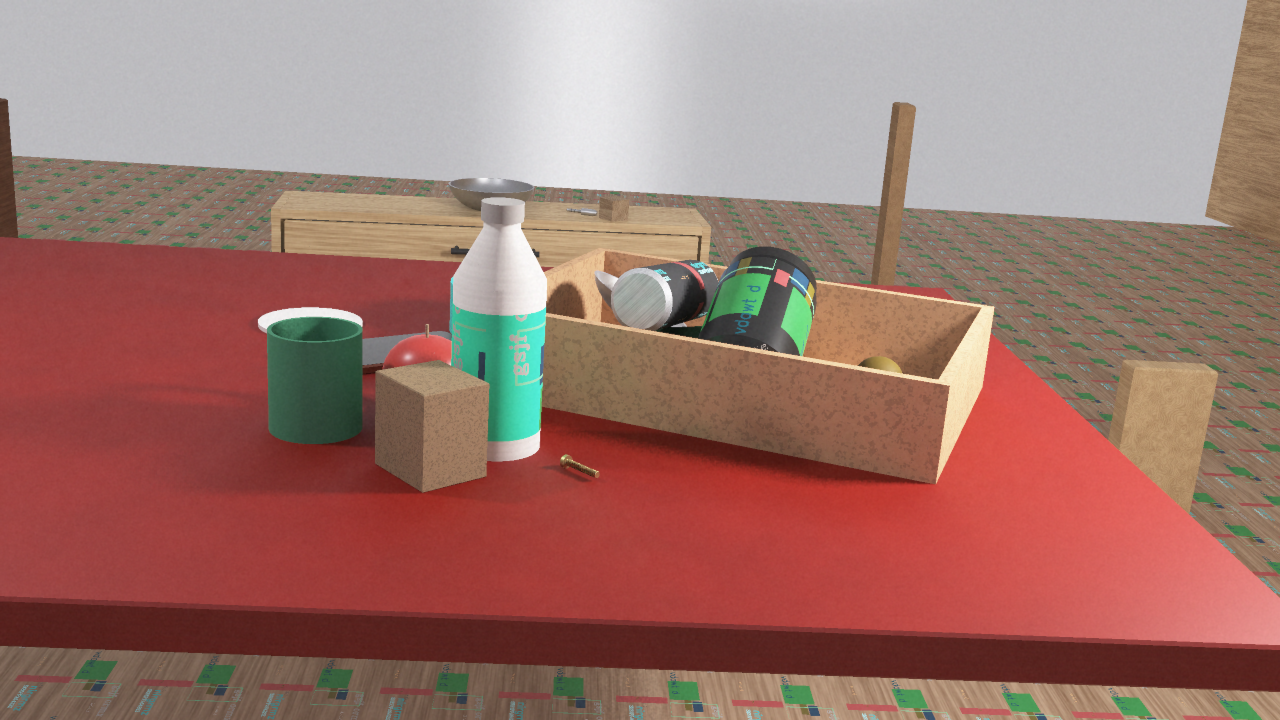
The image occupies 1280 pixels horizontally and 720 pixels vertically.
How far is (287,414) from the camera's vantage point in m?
0.923

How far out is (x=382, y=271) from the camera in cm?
143.0

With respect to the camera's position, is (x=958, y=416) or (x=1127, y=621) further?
(x=958, y=416)

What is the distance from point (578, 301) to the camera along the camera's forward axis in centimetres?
121.7

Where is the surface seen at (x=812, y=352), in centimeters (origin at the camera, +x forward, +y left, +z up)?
(120.6, -16.1, 0.7)

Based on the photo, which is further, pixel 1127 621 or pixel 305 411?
pixel 305 411

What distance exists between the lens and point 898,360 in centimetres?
117.8

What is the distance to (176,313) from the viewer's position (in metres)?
1.220

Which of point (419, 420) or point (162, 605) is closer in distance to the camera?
point (162, 605)

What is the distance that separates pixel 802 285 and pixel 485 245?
0.283m

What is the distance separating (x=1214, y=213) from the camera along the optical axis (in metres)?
5.922

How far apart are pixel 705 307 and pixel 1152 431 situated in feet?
5.135

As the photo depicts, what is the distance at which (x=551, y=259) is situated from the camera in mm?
2393

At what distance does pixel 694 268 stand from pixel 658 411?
16.8cm

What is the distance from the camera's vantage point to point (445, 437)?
0.857 metres

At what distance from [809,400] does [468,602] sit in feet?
1.108

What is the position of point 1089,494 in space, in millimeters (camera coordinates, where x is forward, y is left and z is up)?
(933, -324, -97)
